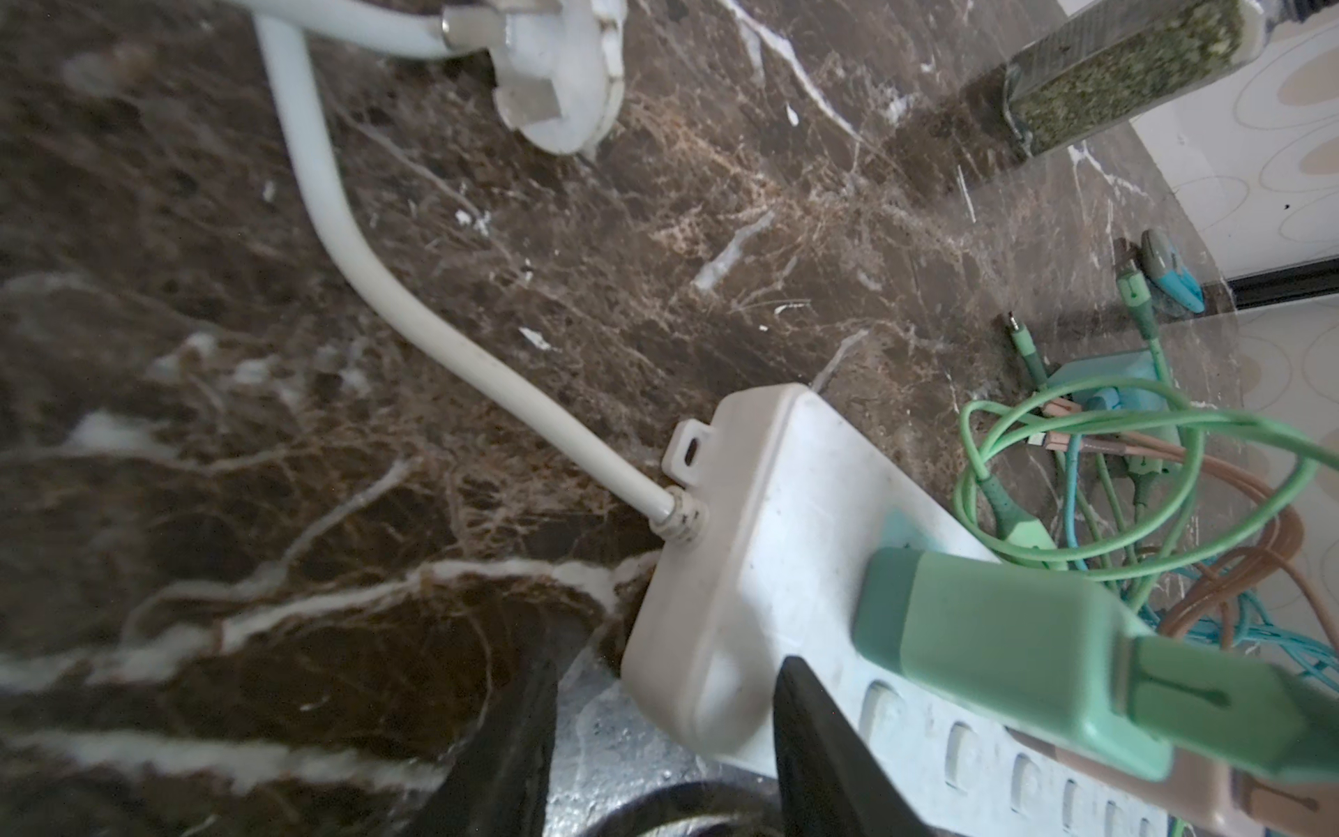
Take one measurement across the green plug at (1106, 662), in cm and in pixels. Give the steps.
Physical size ≈ 2.5 cm
Opposite edges: (1072, 750), (1128, 608)
Size in pixels = sqrt((1128 - 1072)^2 + (750 - 608)^2) = 153 px
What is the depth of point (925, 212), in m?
0.203
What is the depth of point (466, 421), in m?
0.099
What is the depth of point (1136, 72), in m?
0.214
